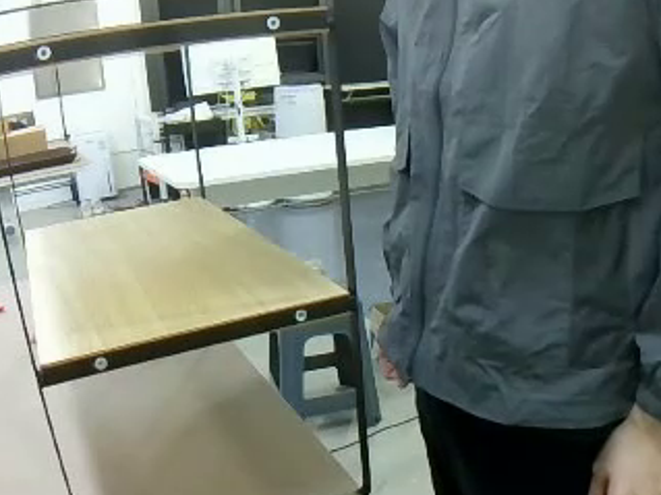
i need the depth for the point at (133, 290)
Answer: It's roughly 52.9 cm from the lens.
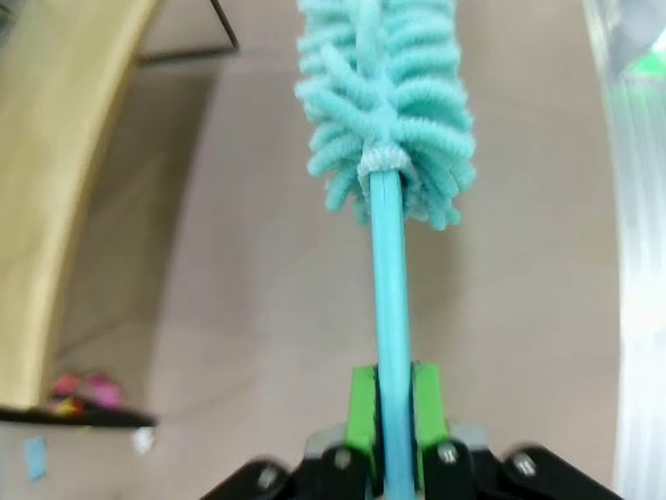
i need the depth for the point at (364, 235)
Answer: It's roughly 41.4 cm from the lens.
